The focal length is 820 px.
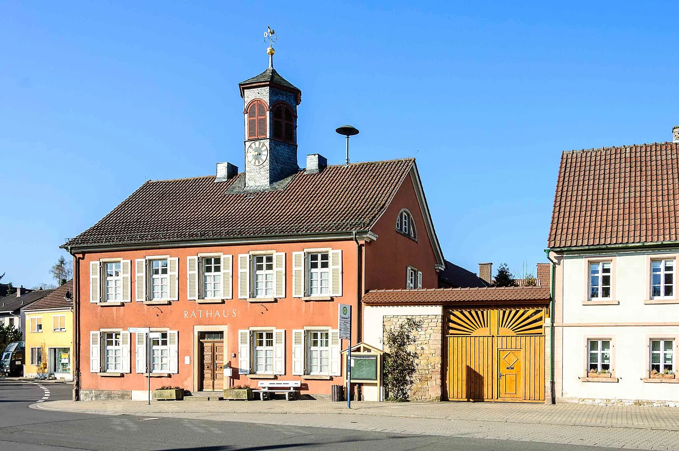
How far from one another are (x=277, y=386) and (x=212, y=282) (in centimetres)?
480

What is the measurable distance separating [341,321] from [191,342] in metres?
8.71

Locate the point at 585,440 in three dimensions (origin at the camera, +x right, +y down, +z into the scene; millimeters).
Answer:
(4789, 4201, 16062)

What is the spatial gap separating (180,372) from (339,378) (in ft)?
21.3

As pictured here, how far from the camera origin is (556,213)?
25297 millimetres

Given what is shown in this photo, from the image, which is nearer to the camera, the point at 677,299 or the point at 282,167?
the point at 677,299

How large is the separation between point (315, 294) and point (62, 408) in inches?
361

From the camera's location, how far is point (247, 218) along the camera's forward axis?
3058cm

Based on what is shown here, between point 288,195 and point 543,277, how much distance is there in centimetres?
2041

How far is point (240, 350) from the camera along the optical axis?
29.3 m

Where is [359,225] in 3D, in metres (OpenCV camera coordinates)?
(0.67, 0.02, 27.66)

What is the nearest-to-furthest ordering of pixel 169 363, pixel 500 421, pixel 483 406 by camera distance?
pixel 500 421
pixel 483 406
pixel 169 363

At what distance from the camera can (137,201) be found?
3478 centimetres

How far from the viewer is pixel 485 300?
24.8 metres

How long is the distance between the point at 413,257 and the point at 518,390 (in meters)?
9.44

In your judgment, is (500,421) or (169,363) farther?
(169,363)

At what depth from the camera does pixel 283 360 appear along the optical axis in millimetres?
28469

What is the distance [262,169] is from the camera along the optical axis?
32906 mm

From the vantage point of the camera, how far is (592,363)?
2358 centimetres

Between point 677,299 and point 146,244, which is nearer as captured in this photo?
point 677,299

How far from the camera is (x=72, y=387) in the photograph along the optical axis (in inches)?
1742

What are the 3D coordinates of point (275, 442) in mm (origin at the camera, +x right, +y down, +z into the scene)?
(-1270, 4301, 16297)

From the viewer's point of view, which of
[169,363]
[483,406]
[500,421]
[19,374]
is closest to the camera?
[500,421]
